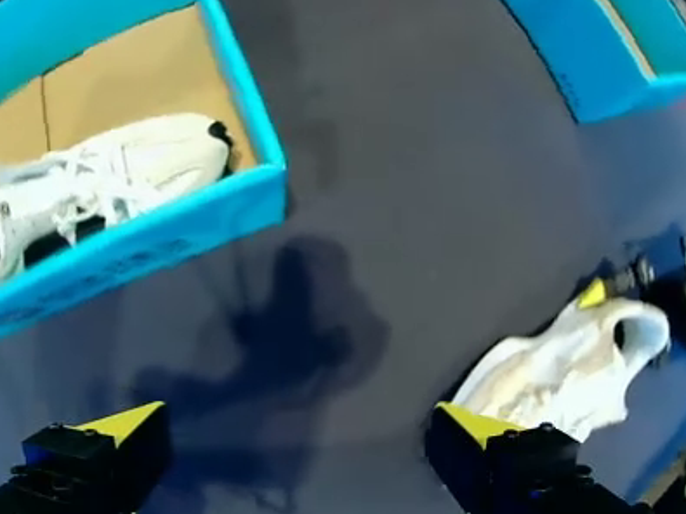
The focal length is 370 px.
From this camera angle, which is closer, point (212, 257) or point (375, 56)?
point (212, 257)

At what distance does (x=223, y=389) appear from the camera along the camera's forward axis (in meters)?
0.311

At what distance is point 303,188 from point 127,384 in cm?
25.6

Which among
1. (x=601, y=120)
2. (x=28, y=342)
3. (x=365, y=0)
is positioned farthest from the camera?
(x=601, y=120)

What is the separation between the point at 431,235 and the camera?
35.3 cm

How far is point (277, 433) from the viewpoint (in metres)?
0.316

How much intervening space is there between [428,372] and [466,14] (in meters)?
0.442

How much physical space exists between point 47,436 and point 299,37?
0.408 m

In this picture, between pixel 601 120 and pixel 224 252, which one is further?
pixel 601 120

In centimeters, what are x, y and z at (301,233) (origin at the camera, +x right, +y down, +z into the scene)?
(-3.8, -2.1, 33.3)

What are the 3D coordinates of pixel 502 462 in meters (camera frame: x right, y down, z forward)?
(0.038, 0.046, 0.068)

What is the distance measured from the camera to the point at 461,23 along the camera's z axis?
38.6cm

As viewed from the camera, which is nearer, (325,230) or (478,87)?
(325,230)

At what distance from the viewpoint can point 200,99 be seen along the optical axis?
1.058 feet

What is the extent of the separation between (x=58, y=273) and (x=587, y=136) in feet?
1.937

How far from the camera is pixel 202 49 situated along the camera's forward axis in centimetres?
32.6

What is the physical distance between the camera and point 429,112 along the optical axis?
36.5 centimetres

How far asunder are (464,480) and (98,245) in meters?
0.205

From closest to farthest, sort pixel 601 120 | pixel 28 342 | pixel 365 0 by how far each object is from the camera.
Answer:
pixel 28 342
pixel 365 0
pixel 601 120

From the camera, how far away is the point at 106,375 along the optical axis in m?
0.292

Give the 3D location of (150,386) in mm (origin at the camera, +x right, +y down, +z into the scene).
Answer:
(-181, 123, 299)

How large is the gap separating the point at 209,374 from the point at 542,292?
0.361 meters

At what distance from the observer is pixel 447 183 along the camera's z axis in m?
0.361
